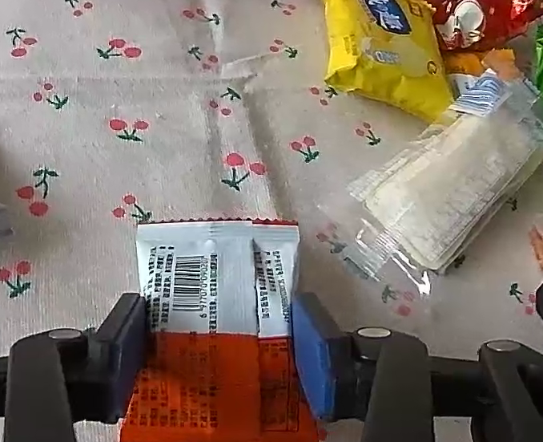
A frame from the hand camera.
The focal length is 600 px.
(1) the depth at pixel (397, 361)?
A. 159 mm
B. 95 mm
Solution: B.
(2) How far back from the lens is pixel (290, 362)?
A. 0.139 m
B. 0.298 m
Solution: A.
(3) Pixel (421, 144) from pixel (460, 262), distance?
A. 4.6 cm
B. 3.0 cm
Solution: A.
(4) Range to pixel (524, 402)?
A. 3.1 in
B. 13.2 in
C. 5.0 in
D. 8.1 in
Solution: A.
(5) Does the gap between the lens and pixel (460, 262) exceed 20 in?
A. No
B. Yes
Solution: A.
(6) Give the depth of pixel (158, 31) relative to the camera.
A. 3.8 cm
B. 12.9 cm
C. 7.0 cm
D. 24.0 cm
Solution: D.
